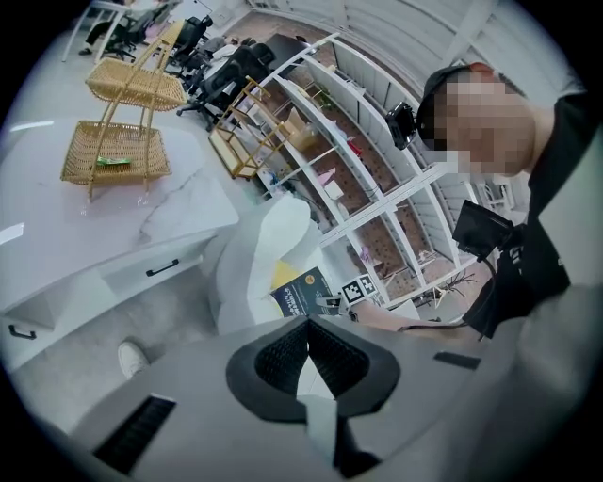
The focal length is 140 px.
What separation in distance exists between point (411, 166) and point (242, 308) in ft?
5.046

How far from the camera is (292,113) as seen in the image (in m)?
1.128

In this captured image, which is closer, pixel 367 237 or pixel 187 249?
pixel 187 249

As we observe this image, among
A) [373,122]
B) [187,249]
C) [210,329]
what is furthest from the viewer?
[373,122]

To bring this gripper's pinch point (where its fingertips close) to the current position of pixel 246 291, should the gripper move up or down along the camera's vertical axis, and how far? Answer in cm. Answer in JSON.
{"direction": "down", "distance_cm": 7.5}

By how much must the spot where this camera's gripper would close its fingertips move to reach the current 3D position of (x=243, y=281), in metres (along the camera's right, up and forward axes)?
(-0.173, -0.047, 0.251)

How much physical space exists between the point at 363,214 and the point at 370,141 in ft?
3.556

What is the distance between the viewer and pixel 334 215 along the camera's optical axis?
1309 mm

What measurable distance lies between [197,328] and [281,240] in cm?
54.9

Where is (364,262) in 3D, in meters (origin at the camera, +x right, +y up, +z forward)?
(0.575, -0.178, 1.315)

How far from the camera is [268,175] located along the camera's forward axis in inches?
58.29

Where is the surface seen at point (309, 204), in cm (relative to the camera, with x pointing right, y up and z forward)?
(6.5, 52.9, 188.1)

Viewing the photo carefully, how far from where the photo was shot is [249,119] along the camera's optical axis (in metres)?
1.176

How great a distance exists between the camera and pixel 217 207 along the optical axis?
0.412 m

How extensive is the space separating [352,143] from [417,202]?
109.6cm

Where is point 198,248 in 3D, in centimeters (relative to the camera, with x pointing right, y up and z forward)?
(-41.5, -1.6, 48.1)

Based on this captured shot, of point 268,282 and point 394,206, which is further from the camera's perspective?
point 394,206

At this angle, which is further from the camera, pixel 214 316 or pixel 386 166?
pixel 386 166

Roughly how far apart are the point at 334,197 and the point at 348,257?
101.9 centimetres

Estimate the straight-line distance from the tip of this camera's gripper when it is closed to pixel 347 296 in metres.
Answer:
0.299

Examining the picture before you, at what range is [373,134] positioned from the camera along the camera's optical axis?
1.321 m

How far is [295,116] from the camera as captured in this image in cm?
113.3

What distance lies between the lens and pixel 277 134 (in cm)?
122.8

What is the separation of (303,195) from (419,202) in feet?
4.778

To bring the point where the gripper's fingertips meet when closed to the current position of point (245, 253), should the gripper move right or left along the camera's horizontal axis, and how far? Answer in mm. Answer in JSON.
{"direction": "left", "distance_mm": 174}

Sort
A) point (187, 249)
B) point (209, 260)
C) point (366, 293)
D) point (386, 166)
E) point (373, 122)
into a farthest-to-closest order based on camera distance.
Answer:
point (386, 166), point (373, 122), point (209, 260), point (187, 249), point (366, 293)

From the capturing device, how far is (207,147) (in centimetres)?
113.8
